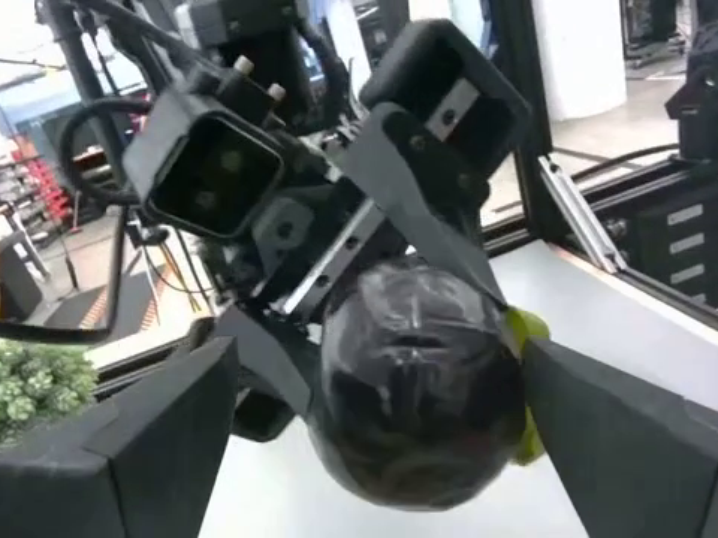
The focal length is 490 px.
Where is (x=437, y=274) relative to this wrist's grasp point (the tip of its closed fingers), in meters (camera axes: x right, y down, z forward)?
(0.014, -0.019, 0.010)

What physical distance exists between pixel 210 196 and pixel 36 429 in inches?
15.23

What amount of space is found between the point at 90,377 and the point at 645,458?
0.50 meters

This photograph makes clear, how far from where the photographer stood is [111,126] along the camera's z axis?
3.126ft

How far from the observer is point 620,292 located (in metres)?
0.46

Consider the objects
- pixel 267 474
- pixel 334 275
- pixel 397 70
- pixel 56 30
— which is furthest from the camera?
pixel 56 30

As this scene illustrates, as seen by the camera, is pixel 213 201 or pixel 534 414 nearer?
pixel 534 414

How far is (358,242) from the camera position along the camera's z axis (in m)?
0.20

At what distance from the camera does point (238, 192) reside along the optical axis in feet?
0.61

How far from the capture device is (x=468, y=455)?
0.342 ft

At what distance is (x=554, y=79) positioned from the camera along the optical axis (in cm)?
380.0

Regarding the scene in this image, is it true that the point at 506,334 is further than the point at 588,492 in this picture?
Yes

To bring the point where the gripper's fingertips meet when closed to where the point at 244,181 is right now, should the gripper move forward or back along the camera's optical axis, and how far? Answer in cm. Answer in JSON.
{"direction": "forward", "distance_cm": 7.4}

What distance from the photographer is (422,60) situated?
174 mm

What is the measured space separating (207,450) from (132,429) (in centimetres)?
2.6

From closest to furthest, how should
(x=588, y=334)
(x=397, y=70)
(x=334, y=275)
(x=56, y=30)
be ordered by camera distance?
(x=397, y=70) < (x=334, y=275) < (x=588, y=334) < (x=56, y=30)

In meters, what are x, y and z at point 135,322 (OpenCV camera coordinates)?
(-1.335, 0.316, 2.821)

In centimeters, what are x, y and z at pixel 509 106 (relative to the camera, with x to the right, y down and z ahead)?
(5.7, -6.2, 18.7)

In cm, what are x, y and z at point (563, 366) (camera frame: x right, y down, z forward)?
(3.8, 1.8, 9.1)

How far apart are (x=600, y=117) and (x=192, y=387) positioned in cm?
438.5

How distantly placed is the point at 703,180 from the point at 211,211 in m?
0.63

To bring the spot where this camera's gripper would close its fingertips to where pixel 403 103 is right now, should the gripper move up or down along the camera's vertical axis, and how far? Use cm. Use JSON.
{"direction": "up", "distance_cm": 8.1}

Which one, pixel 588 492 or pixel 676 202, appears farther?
pixel 676 202

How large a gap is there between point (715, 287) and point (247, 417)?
0.67m

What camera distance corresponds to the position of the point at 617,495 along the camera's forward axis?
7.7 centimetres

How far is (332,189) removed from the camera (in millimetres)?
196

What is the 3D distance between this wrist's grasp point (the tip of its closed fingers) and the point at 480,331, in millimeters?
23
